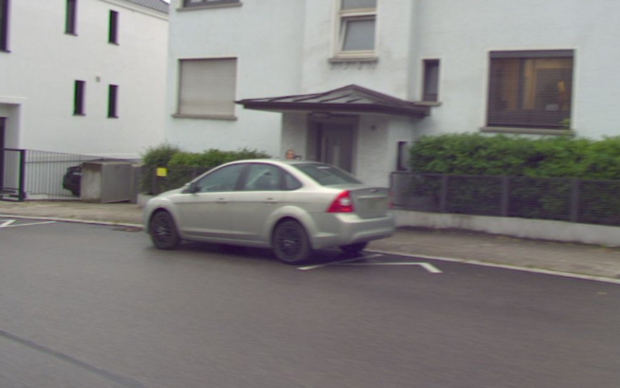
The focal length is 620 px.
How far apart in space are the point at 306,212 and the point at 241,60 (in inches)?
351

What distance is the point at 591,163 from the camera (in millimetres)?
10359

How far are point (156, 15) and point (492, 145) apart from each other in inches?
809

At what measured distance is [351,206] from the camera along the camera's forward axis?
8569 millimetres

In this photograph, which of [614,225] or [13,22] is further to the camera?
[13,22]

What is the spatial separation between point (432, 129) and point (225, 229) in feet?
18.8

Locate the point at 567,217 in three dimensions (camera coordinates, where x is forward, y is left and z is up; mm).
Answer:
(10705, -4611, -430)

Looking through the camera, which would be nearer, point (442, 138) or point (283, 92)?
point (442, 138)

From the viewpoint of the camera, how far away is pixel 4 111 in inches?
889

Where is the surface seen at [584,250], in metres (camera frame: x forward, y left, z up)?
(9.74, -4.48, -0.91)

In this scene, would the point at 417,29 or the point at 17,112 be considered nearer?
the point at 417,29

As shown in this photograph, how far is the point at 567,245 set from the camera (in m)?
10.2

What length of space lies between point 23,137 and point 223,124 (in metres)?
9.43

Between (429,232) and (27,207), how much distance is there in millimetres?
11747

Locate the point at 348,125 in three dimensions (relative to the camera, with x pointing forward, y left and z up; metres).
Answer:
(13.68, -0.87, 1.47)

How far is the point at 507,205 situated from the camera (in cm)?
1235

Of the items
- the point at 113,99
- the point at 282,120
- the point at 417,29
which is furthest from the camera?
the point at 113,99

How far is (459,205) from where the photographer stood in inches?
477

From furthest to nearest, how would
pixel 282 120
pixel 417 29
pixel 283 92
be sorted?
pixel 283 92
pixel 282 120
pixel 417 29

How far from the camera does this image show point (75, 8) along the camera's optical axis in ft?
79.7

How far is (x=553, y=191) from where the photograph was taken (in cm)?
1177

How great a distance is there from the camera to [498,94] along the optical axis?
12.6 metres

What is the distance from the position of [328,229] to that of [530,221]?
443 centimetres
